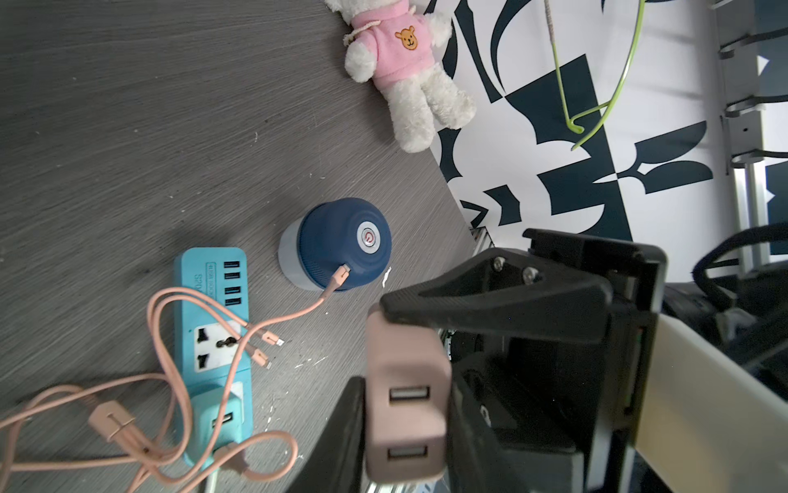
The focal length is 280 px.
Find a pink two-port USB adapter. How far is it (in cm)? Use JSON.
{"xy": [406, 409], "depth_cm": 7.9}
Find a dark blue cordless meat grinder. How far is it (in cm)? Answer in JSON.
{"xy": [341, 244], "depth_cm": 24.5}
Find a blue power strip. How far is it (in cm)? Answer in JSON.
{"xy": [214, 342], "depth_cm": 22.7}
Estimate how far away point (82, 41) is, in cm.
22.4
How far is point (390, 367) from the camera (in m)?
0.081
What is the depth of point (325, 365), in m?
0.332
